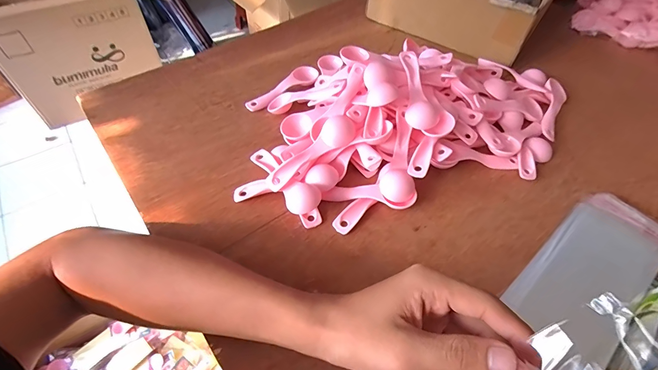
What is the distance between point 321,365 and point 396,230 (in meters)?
0.14

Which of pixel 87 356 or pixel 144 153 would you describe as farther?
pixel 87 356

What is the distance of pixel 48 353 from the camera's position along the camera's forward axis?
839mm

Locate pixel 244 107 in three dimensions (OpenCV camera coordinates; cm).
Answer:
(-11.4, -10.4, 46.8)

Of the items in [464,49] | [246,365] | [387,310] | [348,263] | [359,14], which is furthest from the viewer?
[359,14]

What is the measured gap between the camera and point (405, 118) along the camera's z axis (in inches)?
15.19

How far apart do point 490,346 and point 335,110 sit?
0.28 metres

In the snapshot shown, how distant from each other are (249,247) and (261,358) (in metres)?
0.10

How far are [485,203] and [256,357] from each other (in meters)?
0.28

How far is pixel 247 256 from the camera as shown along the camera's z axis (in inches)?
13.16

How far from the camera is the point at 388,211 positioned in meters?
0.37

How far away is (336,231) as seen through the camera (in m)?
0.35

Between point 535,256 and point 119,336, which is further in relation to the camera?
point 119,336

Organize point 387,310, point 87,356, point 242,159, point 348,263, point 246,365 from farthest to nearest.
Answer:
point 87,356 > point 242,159 > point 348,263 > point 246,365 > point 387,310

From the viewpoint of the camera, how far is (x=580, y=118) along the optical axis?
47.0 cm

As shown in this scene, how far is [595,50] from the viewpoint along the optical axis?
1.913 ft

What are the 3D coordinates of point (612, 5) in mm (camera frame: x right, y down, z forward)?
(495, -314, 609)

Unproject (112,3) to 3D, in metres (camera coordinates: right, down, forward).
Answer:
(-1.040, -0.872, 1.679)

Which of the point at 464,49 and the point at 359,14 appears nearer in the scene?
the point at 464,49

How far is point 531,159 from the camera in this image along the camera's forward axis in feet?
1.31

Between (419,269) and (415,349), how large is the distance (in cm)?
4.8

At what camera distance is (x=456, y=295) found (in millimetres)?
206

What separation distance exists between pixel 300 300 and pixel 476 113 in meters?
0.30
